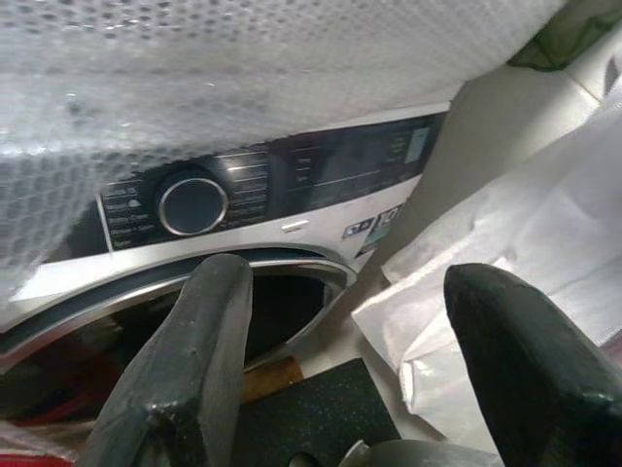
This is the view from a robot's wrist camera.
### The spot at (315, 369) or the spot at (485, 329): which one is nearer the camera?
spot at (485, 329)

### Based on this photo, what's the distance between the spot at (570, 277) and the spot at (433, 20) in inches? A rough figure will do. Number only.
10

### What's the range from the camera to the spot at (594, 301) in inches? A rough figure will do. Number only.
13

### Guess how far the spot at (450, 383) is from the lens. (Unit: inches) A rough figure will do. Number only.
19

### Checking: how far is the spot at (570, 277) from my camera right now in inches? A rough figure will do. Number only.
14

